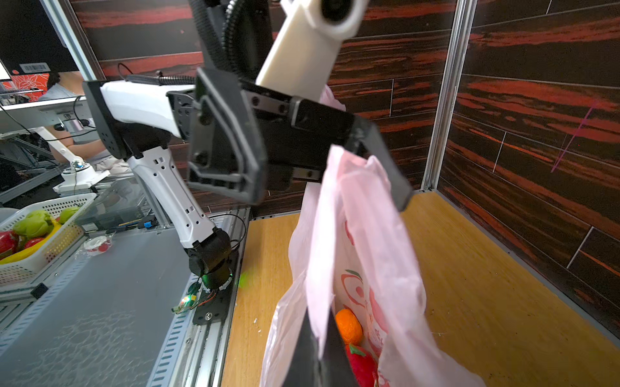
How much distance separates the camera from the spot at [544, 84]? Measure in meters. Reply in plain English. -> The depth of the spot at [544, 84] is 0.460 m.
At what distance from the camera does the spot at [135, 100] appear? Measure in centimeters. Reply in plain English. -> The spot at [135, 100] appears at a camera distance of 29.8 cm.
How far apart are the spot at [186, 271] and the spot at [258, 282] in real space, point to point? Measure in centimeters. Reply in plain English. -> As the crow flies, the spot at [186, 271] to the spot at [258, 282] is 21.6 cm.
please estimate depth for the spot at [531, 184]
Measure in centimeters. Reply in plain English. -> The estimated depth of the spot at [531, 184] from the camera is 51.2 cm.
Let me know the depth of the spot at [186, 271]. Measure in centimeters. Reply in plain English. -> The estimated depth of the spot at [186, 271] from the camera is 59.8 cm.
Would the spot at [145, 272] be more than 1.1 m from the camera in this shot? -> no
